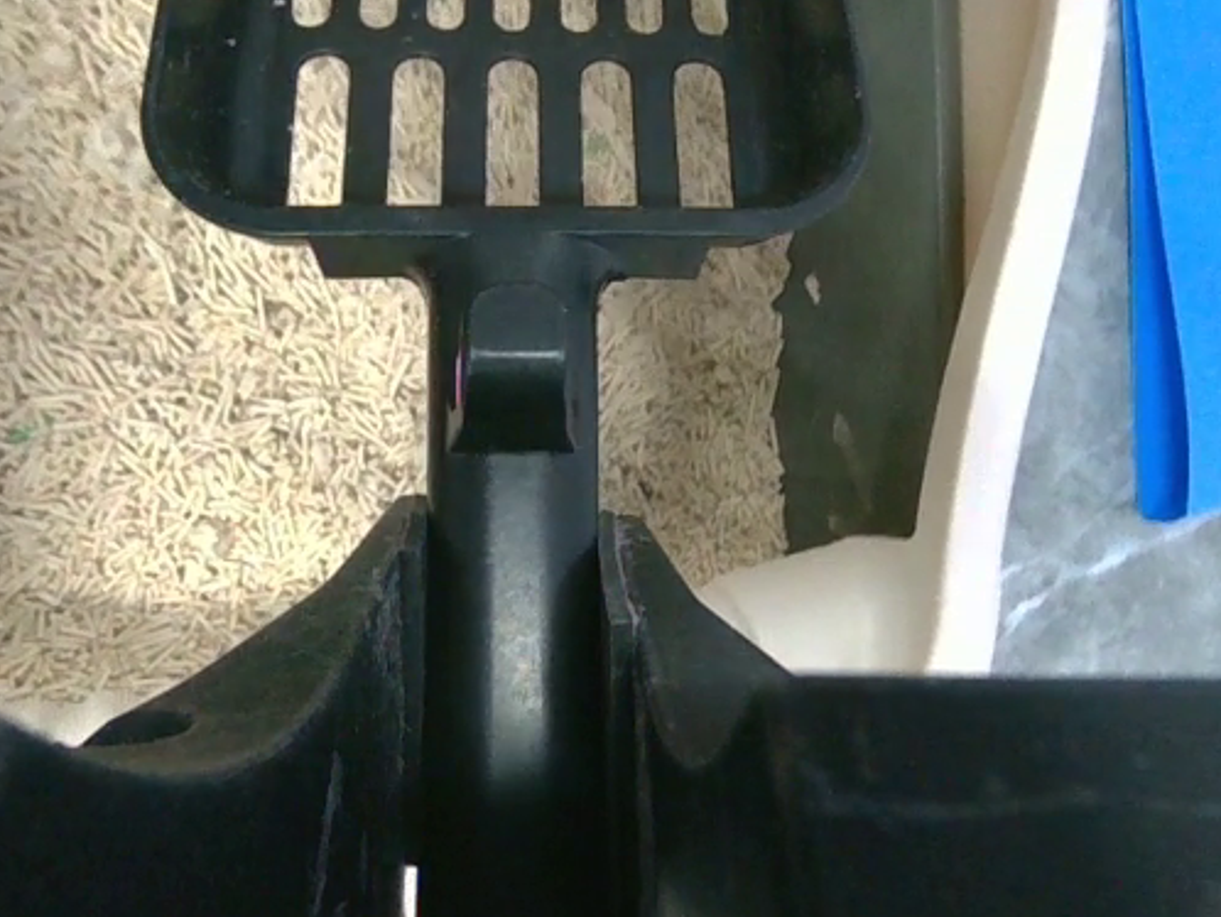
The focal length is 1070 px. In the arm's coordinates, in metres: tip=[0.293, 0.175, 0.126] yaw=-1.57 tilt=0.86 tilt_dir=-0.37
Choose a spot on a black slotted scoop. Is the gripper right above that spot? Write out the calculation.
Black slotted scoop: at (513, 815)
Going straight down, the gripper lands at: (373, 443)
Error right in the picture ~ -0.014 m (measured in the arm's xy plane; from this camera angle, the point appears right of the landing spot)
Error up in the picture ~ -0.023 m
Picture right, in the arm's axes = (cos(yaw), sin(yaw)) = (cos(-1.57), sin(-1.57)) = (0.001, -1.000)
Picture up, in the arm's axes = (-sin(yaw), cos(yaw)) = (1.000, 0.001)
Move = error right * picture right + error up * picture up = -0.014 * (0.001, -1.000) + (-0.023) * (1.000, 0.001) = (-0.023, 0.014) m
Target = tip + move = (0.293, 0.175) + (-0.023, 0.014) = (0.270, 0.189) m
Distance to move = sqrt((-0.023)**2 + 0.014**2) = 0.027 m
Lined up (within 0.02 m)? 0.027 >= 0.02, so no
